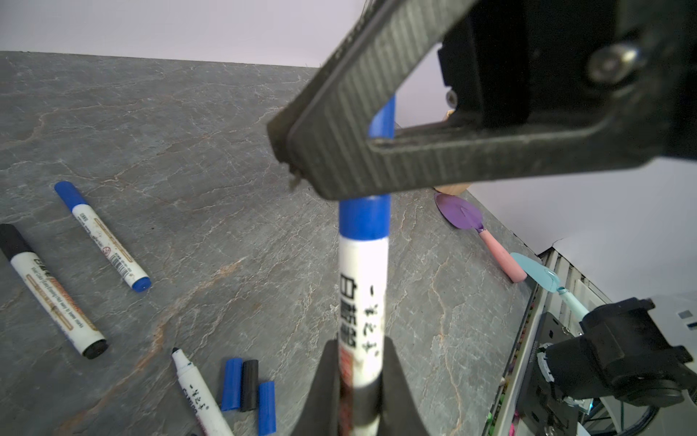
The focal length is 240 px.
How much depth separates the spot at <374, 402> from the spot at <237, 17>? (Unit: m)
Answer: 0.415
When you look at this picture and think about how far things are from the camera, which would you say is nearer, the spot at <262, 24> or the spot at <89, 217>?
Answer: spot at <89, 217>
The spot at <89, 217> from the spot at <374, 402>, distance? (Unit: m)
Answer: 0.306
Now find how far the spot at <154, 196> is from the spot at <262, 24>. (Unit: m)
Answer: 0.431
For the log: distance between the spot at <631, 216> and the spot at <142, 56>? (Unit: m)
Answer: 0.940
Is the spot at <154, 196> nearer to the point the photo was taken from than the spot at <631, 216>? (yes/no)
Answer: Yes
